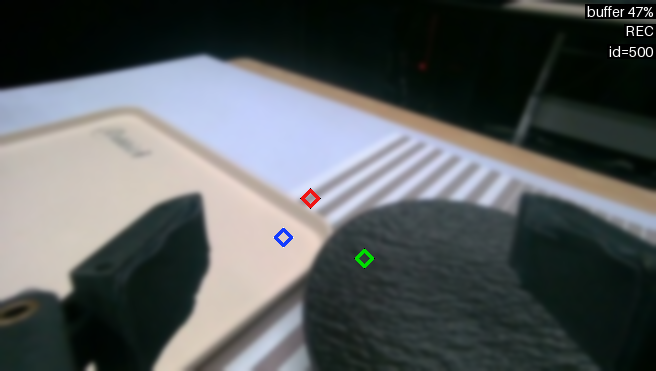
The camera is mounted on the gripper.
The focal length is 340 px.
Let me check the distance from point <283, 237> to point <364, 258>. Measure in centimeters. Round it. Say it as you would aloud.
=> seven centimetres
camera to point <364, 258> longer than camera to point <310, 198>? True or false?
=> false
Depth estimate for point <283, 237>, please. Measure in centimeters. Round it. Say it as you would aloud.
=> twenty-seven centimetres
